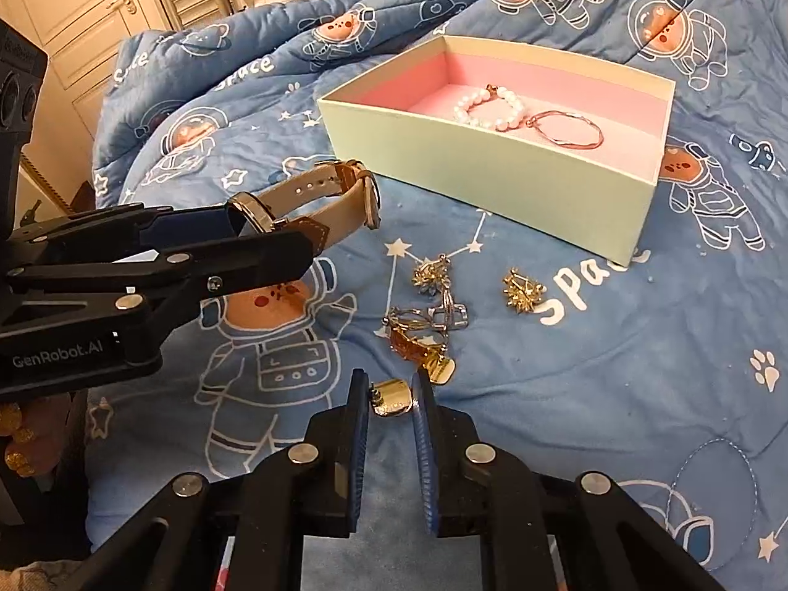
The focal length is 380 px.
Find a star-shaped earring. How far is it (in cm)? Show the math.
Pixel: (522, 291)
Edge pixels: (503, 283), (539, 304)
Apparent size = √((539 − 503)² + (304 − 283)²) = 42 px
True size ≈ 1.9 cm
Depth = focal length × true size / apparent size = 380 × 1.9 / 42 = 17.2 cm
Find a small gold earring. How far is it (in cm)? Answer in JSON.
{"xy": [392, 399], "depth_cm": 12.5}
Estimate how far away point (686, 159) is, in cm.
19.5
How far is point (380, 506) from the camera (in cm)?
11.5
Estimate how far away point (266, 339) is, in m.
0.168
